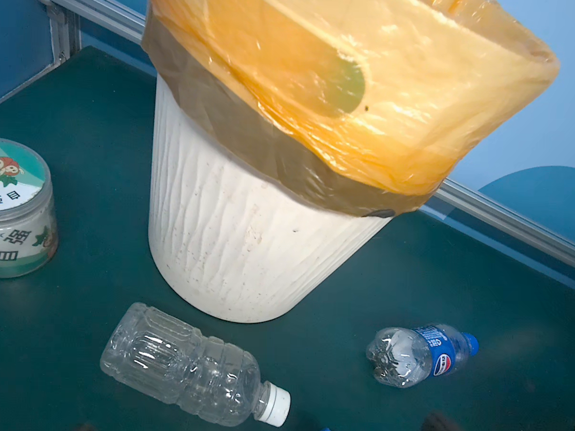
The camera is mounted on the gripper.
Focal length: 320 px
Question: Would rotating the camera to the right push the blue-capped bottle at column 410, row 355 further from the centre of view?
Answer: No.

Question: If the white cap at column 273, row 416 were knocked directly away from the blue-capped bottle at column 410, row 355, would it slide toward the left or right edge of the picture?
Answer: Left.

